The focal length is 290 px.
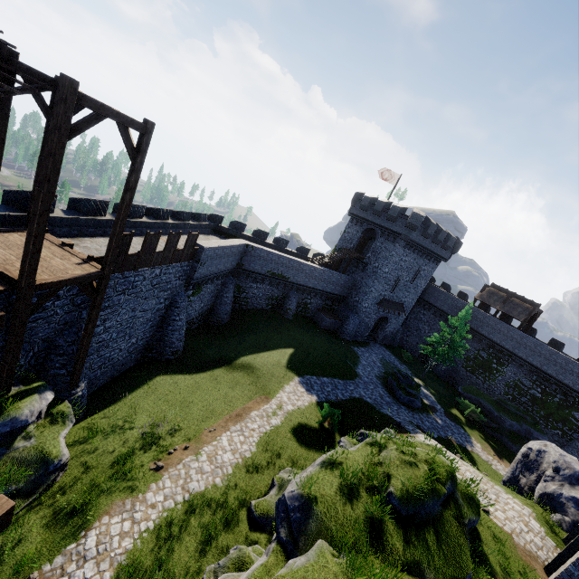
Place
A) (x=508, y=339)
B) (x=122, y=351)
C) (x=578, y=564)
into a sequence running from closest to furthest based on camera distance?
(x=578, y=564)
(x=122, y=351)
(x=508, y=339)

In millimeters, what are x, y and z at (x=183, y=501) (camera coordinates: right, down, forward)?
(-4134, 8250, 11258)

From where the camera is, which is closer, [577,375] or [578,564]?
[578,564]

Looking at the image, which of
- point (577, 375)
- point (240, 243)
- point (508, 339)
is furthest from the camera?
point (508, 339)

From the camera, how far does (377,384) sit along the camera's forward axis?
28.1 m

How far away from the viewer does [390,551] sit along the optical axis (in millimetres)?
8164

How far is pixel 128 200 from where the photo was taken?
35.6 feet

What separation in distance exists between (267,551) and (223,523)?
162 inches

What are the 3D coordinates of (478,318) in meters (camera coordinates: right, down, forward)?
(24.88, 3.88, 38.19)

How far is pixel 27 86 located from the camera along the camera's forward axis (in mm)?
6844

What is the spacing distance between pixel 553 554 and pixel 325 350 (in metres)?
20.0

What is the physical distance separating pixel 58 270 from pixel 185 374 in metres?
12.6

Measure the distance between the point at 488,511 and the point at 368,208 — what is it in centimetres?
3268

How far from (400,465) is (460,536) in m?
2.55

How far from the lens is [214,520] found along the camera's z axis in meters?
11.1

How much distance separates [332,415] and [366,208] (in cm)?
2775

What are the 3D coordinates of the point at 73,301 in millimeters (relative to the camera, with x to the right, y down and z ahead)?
(-9287, 526, 12461)

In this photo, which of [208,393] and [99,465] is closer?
[99,465]

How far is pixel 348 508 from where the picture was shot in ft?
29.1

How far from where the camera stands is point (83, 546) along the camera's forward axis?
9.07 meters

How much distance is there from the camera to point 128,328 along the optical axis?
17.4 m

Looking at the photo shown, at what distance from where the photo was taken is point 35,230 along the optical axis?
8.27 meters
